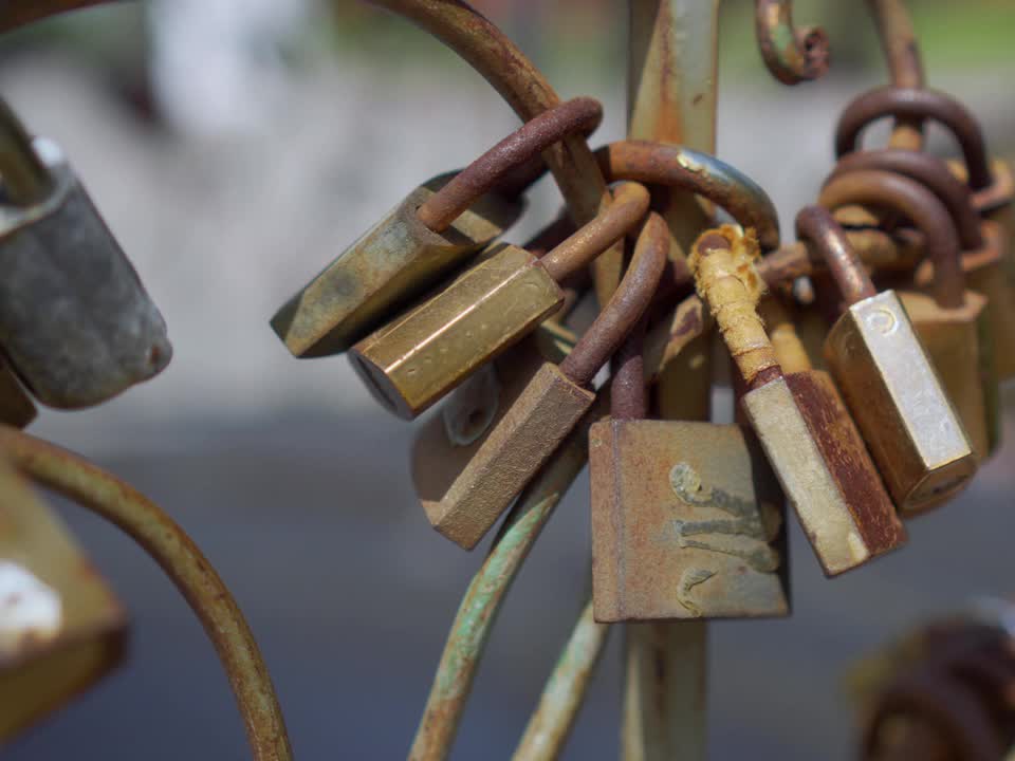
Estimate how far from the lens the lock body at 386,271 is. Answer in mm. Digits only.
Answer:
284
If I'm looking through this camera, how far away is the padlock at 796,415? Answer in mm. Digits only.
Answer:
286
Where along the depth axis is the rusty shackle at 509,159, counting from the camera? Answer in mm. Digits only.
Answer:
283
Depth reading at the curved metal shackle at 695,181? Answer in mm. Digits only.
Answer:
298
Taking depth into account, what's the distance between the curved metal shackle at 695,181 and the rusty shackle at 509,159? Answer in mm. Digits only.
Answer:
36
